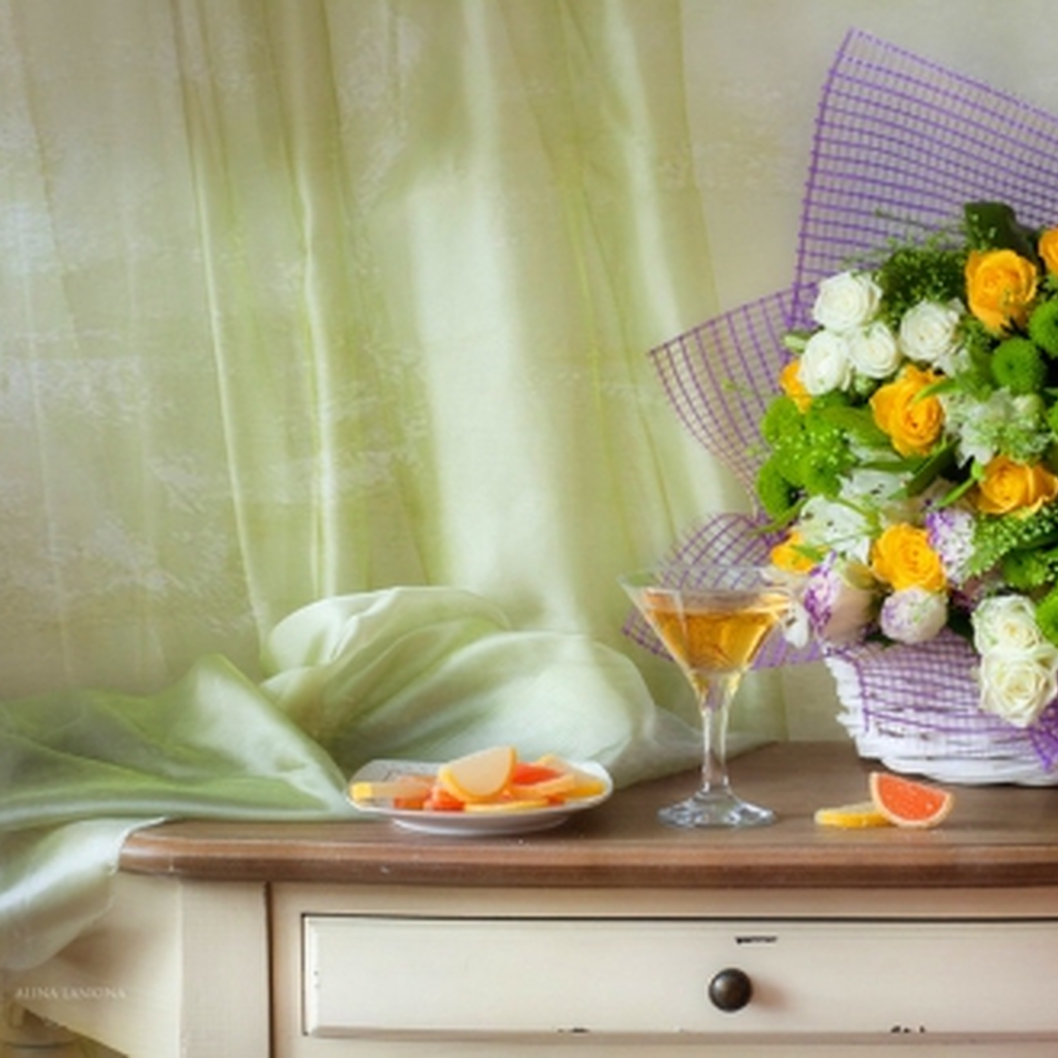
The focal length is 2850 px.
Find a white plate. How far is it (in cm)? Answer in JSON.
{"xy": [469, 815], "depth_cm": 181.5}
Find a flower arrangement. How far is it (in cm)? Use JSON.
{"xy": [1033, 472], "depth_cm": 184.4}
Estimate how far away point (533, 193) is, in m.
2.224
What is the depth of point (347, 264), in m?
2.213
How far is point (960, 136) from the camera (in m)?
2.193
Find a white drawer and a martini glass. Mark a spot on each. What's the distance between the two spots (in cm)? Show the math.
White drawer: at (764, 953), depth ≈ 182.5 cm
Martini glass: at (710, 665), depth ≈ 189.0 cm
Difference across the image ≈ 18.5 cm
Depth difference = 189.0 − 182.5 = 6.5 cm
Straight-line distance = √(difference across the image² + depth difference²) = √(18.5² + 6.5²) = 19.6 cm
